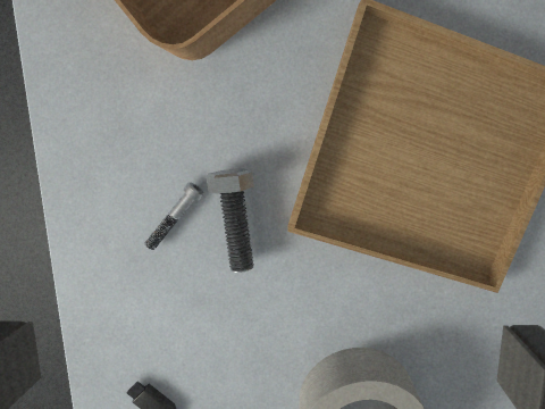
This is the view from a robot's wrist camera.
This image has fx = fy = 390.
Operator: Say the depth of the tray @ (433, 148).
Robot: Around 12.8 inches.
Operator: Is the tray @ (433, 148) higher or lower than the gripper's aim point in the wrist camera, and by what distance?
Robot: 1.2 inches up.
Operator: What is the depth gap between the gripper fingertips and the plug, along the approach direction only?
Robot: Around 8.9 inches.
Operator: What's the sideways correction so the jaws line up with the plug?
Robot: 5.4 inches left.
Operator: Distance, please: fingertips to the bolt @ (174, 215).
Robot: Around 9.7 inches.
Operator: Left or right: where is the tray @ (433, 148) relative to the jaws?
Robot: Right.
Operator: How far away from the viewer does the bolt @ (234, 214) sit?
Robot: Around 12.0 inches.
